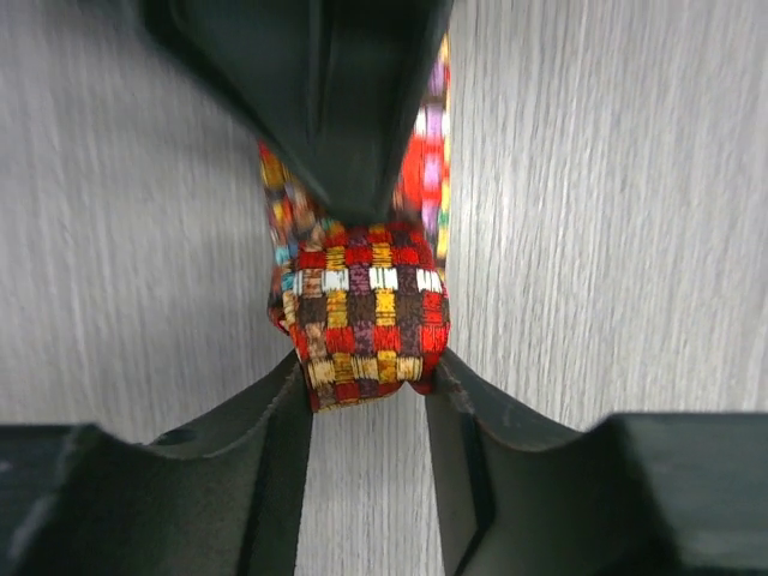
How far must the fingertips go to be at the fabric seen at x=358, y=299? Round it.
3 cm.
